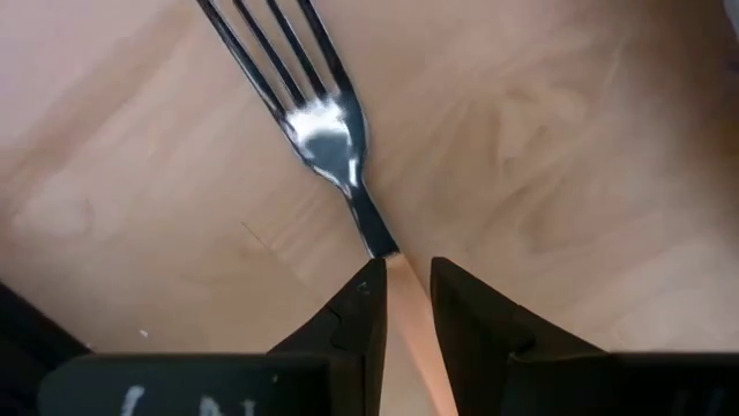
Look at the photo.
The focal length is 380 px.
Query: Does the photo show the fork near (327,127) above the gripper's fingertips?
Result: yes
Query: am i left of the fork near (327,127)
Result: no
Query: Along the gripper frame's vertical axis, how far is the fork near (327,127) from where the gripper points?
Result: up 40 millimeters
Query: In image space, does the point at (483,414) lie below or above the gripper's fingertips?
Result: below
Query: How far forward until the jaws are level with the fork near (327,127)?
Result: 22 millimeters
